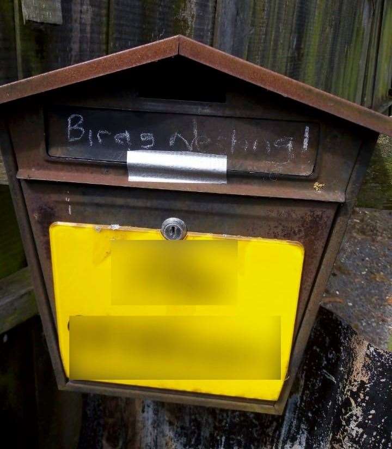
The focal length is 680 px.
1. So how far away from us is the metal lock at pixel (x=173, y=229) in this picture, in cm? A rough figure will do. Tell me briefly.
I'd say 58 cm.
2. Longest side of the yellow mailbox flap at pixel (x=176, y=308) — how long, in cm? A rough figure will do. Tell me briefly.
It comes to about 22 cm.
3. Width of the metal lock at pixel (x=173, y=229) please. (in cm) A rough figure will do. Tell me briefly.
Close to 2 cm.
